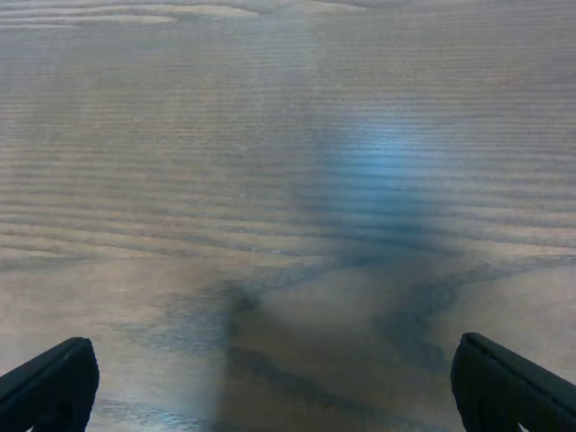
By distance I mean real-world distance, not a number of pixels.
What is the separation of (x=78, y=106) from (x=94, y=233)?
0.315 ft

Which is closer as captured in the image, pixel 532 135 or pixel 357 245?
pixel 357 245

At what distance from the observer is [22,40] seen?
0.278 meters

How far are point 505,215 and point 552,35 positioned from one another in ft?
0.440

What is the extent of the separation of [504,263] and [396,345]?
0.065 m

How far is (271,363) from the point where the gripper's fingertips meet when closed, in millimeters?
83

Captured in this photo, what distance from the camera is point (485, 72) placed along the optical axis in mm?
237

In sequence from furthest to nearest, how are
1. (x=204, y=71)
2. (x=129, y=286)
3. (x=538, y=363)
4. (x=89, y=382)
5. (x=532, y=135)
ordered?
(x=204, y=71) > (x=532, y=135) > (x=129, y=286) > (x=538, y=363) > (x=89, y=382)

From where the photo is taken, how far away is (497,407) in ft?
0.234

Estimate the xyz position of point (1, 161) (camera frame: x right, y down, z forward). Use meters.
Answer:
(-0.177, -0.034, 0.230)

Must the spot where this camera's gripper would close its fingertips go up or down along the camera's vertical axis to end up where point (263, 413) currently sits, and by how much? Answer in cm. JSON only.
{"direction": "down", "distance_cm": 5.0}

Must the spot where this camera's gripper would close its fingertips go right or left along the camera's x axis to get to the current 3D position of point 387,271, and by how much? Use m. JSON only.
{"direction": "right", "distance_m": 0.053}

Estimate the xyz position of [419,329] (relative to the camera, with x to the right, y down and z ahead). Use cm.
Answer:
(5.8, 5.0, 17.6)

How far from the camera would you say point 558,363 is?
16.7 centimetres

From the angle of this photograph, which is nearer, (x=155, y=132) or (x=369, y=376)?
(x=369, y=376)

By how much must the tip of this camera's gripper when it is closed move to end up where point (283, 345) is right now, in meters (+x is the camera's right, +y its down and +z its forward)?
(0.004, 0.024, 0.080)

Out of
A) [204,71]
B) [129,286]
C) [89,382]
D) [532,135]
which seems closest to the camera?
[89,382]

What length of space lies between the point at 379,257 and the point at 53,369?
0.482 feet

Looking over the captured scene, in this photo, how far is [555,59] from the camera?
0.239 m

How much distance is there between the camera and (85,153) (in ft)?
0.750

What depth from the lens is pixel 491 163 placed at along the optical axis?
0.210 meters

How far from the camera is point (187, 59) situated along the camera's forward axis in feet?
0.844

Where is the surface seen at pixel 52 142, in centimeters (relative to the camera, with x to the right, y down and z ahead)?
(-14.7, -4.6, 23.4)

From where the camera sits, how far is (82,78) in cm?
25.6

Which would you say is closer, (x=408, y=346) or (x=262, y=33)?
(x=408, y=346)

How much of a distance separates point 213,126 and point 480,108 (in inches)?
6.07

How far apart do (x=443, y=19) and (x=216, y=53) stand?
0.151 metres
